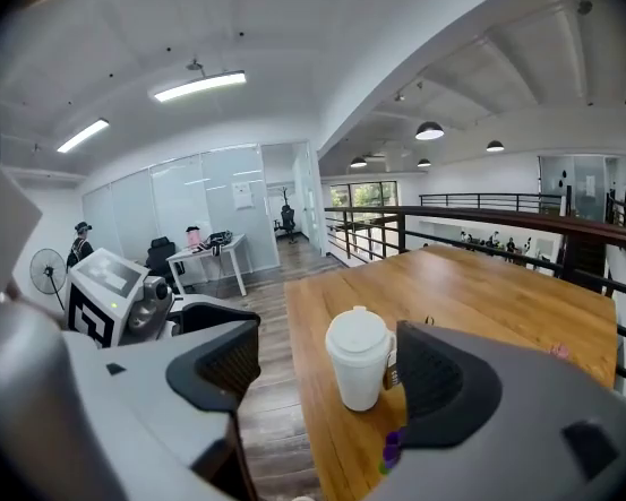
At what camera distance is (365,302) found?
549mm

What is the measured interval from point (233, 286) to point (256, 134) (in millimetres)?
2685

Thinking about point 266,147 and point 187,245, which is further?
point 266,147

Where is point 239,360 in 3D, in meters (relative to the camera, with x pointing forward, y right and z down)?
(0.068, -0.033, 0.049)

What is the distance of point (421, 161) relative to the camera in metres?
4.798

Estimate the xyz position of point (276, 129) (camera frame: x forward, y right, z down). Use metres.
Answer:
(2.673, -0.690, -2.191)

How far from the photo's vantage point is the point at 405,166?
485.6 cm

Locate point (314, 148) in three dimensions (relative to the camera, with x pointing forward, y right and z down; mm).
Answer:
(2879, 2, -1898)

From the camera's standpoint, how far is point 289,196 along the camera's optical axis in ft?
16.302

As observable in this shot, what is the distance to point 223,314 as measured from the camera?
19.7cm

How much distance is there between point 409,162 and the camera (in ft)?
15.846

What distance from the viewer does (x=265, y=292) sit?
92.59 inches

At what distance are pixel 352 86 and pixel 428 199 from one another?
18.688ft

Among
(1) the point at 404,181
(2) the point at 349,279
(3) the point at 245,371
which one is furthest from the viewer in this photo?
(1) the point at 404,181

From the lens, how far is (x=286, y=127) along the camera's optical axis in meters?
2.689

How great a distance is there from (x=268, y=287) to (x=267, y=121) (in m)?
2.885

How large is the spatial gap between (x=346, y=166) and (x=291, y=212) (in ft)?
7.159

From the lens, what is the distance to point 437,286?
528 millimetres

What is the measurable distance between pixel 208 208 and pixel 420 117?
5.369 metres

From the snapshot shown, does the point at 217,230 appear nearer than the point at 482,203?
Yes

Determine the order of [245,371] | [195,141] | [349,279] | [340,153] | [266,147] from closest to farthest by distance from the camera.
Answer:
[245,371], [349,279], [195,141], [266,147], [340,153]

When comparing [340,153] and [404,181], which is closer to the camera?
[340,153]

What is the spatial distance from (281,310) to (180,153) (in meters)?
3.231
